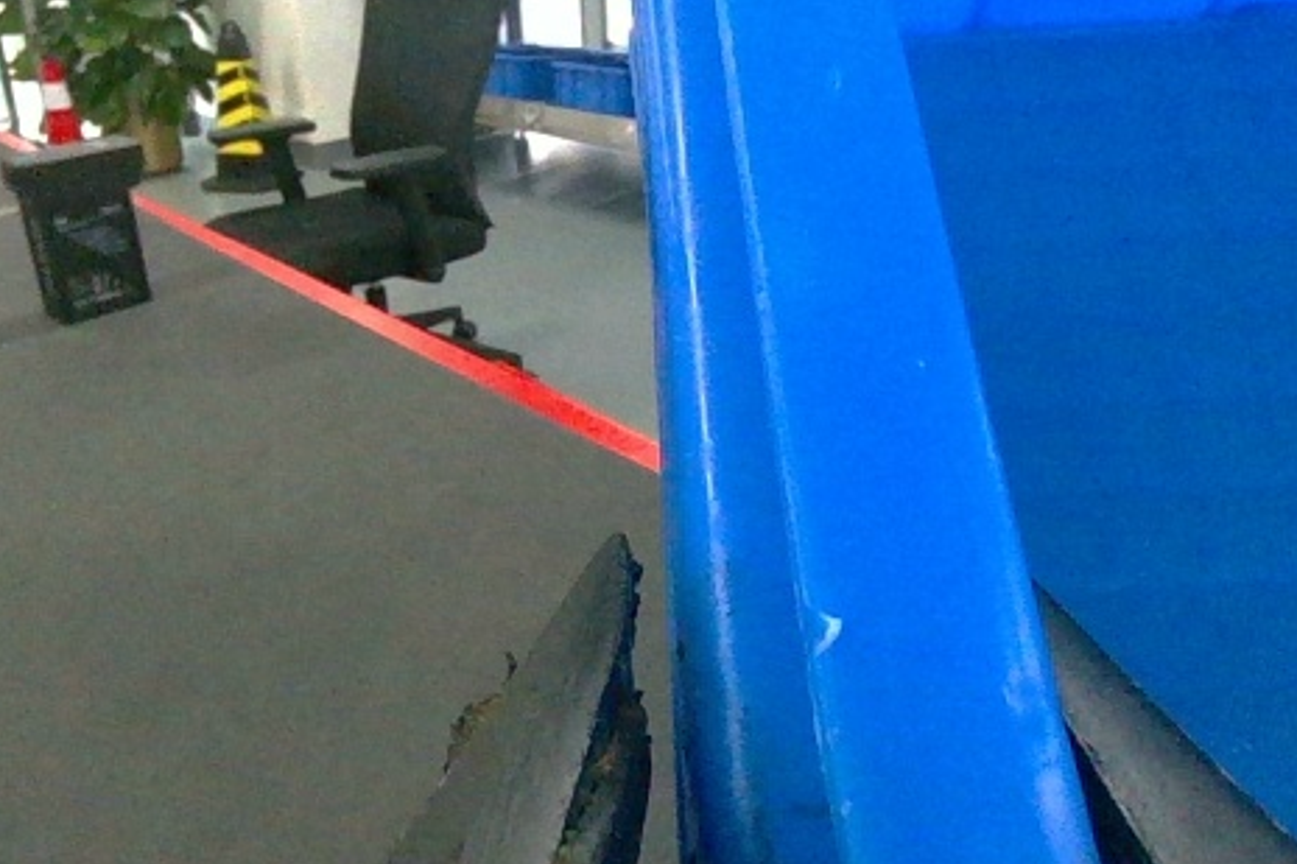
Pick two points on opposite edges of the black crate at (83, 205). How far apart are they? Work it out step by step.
Physical span: about 14.6 cm
Edges: (66, 145), (113, 312)
Apparent span = sqrt((113 - 66)^2 + (312 - 145)^2) = 173 px
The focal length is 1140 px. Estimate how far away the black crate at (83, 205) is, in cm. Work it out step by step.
Depth = focal length * physical span / apparent span = 1140 * 14.6 / 173 = 96.2 cm
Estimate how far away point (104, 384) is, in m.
0.834
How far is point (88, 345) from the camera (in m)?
0.899
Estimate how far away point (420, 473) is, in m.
0.706
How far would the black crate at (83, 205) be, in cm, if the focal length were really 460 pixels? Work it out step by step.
Depth = focal length * physical span / apparent span = 460 * 14.6 / 173 = 38.8 cm
